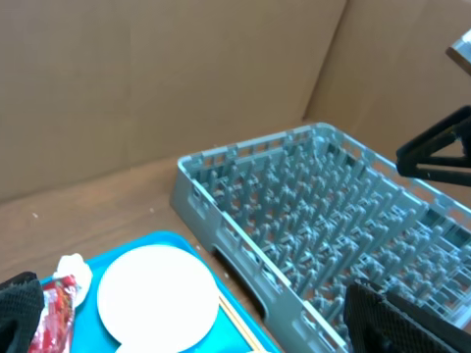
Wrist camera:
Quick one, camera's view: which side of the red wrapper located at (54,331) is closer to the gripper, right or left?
right
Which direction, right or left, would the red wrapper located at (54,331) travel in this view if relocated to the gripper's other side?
right
